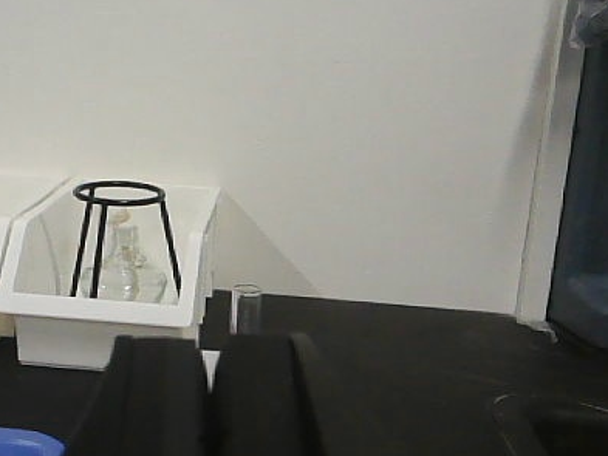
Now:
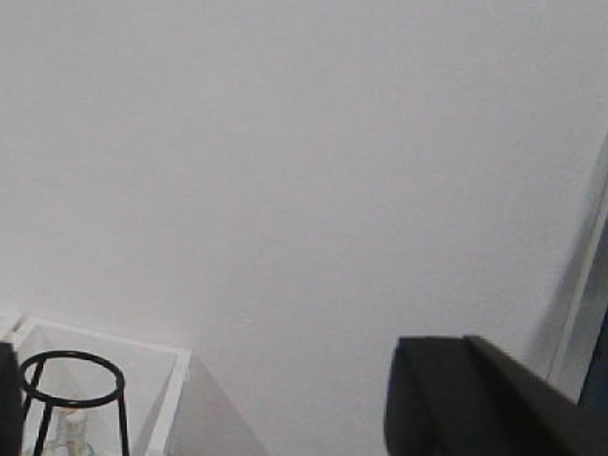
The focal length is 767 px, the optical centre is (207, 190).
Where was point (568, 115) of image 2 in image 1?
out of view
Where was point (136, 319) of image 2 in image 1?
[168, 165]
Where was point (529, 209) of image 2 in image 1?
[499, 12]
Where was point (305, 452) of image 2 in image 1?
[331, 265]
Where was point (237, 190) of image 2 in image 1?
[242, 35]
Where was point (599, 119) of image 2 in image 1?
out of view
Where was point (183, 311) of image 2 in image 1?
[208, 152]
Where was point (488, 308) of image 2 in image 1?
[475, 108]
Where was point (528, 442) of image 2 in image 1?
on the gripper
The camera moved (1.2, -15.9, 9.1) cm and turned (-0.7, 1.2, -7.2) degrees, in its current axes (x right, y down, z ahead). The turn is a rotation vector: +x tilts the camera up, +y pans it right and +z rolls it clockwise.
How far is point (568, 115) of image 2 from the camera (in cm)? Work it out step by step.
In image 1: out of view, so can't triangulate
Depth ≈ 63.0 cm
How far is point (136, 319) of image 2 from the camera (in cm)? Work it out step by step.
In image 1: (168, 165)
Lens distortion: small
Without the rotation = (168, 165) rotated by (0.7, -1.2, 7.2) degrees = (156, 150)
Parallax in y = 150 - 319 = -169 px
Pixels from centre = 150 - 190 = -40 px
Depth = (focal length × move down - pixels from centre × move ahead) / parallax = (767 × (-15.9) - (-40) × 9.1) / (-169) = (-12195.3 - (-364)) / (-169) = -11831.3 / (-169) = 70.0 cm
